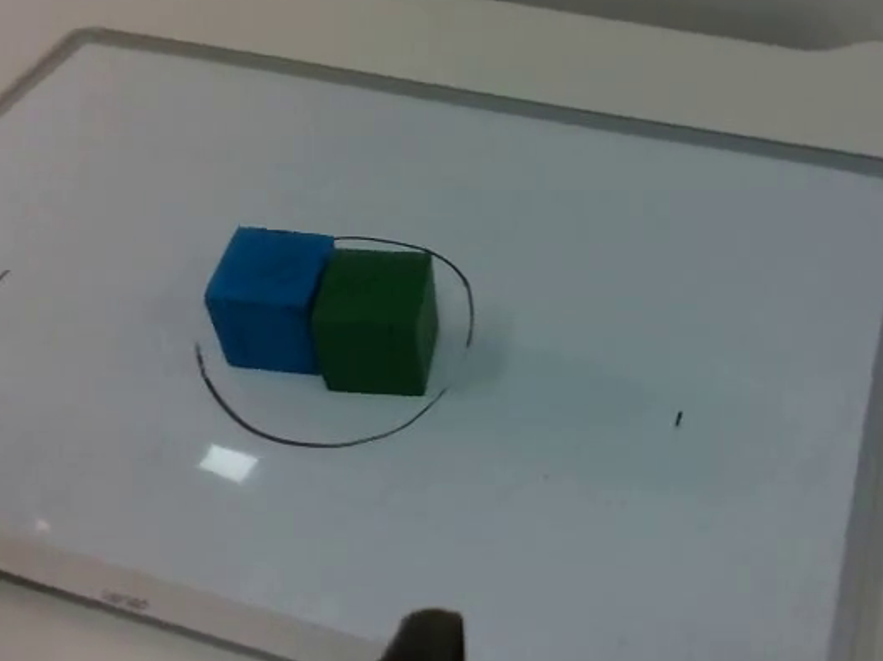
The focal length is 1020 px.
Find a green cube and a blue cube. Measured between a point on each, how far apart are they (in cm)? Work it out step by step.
Green cube: pixel (376, 306), depth ≈ 46.2 cm
Blue cube: pixel (264, 284), depth ≈ 47.4 cm
Gap across the image ≈ 5.4 cm
Depth gap = 47.4 − 46.2 = 1.2 cm
Total distance = √(gap across the image² + depth gap²) = √(5.4² + 1.2²) = 5.5 cm
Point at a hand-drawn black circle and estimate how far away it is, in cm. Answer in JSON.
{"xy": [219, 401], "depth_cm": 50.0}
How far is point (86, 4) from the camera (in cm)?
76.2
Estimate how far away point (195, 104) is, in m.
0.663
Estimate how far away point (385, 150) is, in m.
0.622
